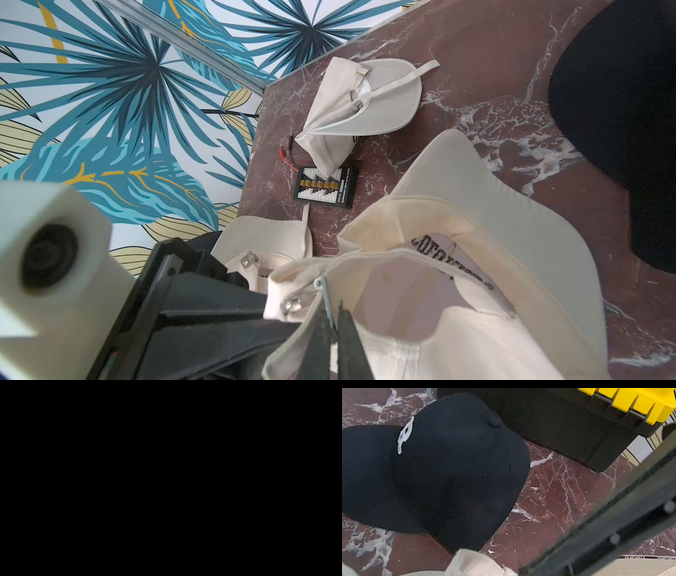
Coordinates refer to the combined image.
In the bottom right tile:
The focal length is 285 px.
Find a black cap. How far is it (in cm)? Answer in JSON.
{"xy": [430, 476], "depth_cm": 30.9}
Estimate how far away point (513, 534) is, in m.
0.396
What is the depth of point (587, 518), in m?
0.093
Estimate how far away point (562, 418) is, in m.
0.455
